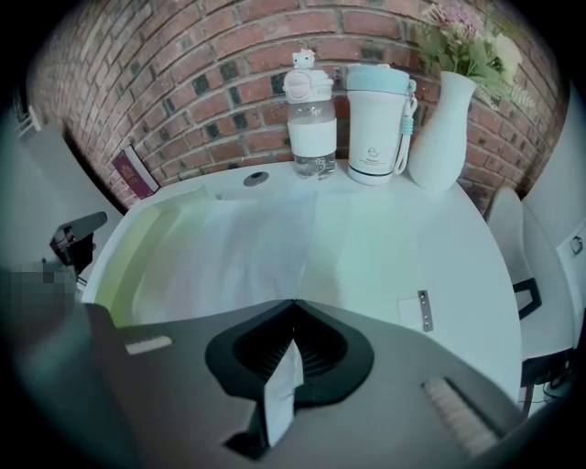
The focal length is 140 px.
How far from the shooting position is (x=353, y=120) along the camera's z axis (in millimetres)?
158

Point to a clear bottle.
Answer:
(312, 115)

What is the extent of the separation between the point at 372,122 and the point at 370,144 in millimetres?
31

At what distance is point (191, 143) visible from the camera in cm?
29.2

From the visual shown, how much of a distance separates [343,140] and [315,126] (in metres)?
0.133

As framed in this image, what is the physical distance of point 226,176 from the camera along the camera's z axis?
327mm

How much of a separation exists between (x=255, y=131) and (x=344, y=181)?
233 millimetres

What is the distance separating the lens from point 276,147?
0.301 meters

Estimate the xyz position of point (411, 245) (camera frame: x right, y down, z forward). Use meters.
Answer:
(0.144, 0.017, 0.143)

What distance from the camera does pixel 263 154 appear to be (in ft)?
1.048

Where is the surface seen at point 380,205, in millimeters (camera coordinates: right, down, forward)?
(127, -40, 189)

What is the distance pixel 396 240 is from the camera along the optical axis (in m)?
0.151

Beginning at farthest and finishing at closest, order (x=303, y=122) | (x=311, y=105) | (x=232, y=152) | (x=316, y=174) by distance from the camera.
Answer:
(x=232, y=152)
(x=316, y=174)
(x=303, y=122)
(x=311, y=105)

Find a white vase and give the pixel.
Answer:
(440,129)

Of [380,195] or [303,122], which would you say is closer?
[303,122]

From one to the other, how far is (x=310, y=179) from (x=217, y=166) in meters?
0.298

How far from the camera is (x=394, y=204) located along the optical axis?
0.187 m

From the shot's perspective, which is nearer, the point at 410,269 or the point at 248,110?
the point at 410,269

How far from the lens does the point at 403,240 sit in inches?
5.90
